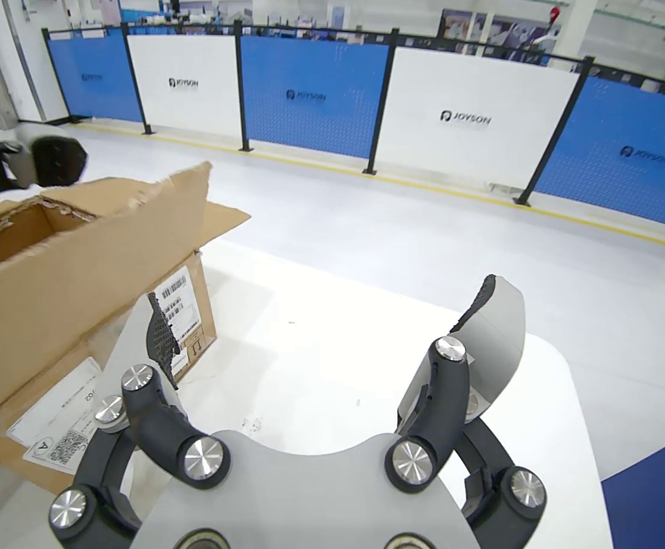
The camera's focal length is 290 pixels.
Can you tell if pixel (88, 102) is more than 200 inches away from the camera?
No.
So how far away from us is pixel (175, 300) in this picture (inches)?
12.0 inches.
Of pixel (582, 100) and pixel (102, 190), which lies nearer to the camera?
Pixel (102, 190).
